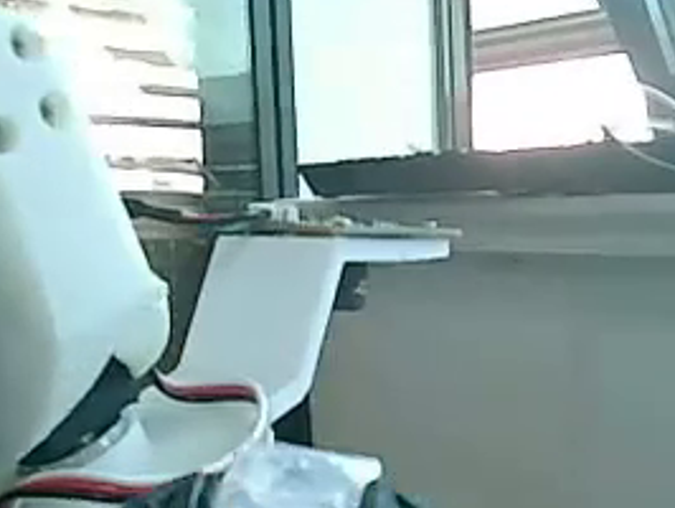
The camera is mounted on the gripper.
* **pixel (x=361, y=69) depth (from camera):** 80 cm
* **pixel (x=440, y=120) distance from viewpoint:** 84 cm
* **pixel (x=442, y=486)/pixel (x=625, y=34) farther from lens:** Pixel (x=625, y=34)
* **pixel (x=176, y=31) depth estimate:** 75 cm
